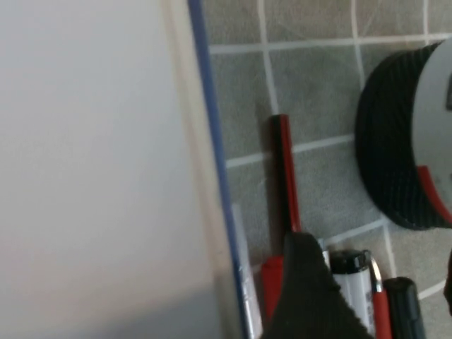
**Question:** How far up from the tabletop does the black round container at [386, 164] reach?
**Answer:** 0.026m

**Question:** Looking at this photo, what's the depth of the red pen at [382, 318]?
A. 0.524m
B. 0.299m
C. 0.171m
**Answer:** C

